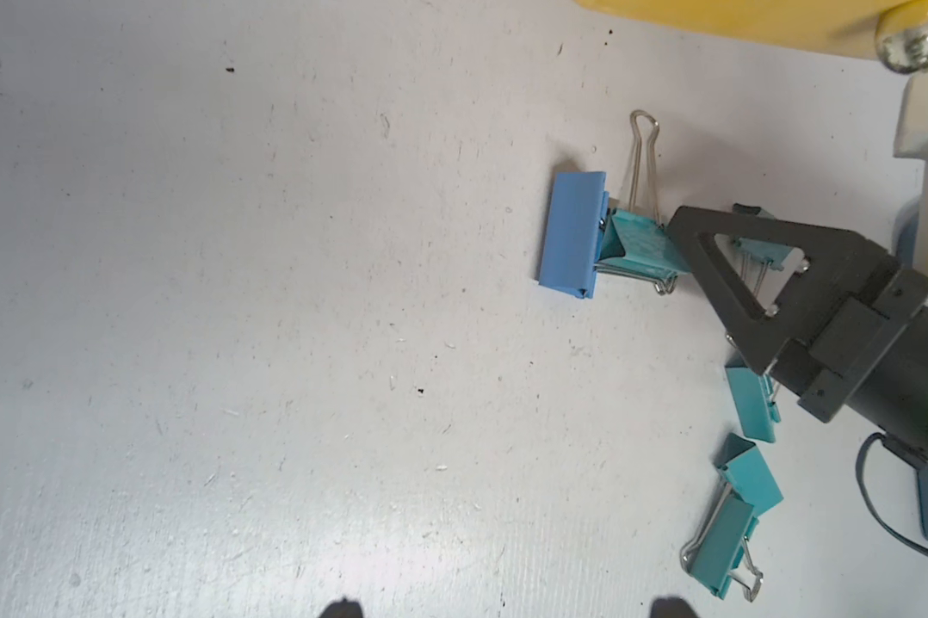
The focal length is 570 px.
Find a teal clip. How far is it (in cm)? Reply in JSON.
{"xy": [639, 255], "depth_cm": 28.3}
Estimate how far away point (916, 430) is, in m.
0.25
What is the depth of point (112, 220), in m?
0.18
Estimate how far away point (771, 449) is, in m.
0.39
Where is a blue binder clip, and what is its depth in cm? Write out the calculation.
Pixel: (719, 563)
Endpoints: (711, 592), (764, 461)
Size in the image = √((764 − 711)² + (592 − 461)²) = 141 px
Actual size ≈ 8.1 cm
Distance = focal length × actual size / size in the image = 570 × 8.1 / 141 = 32.7 cm
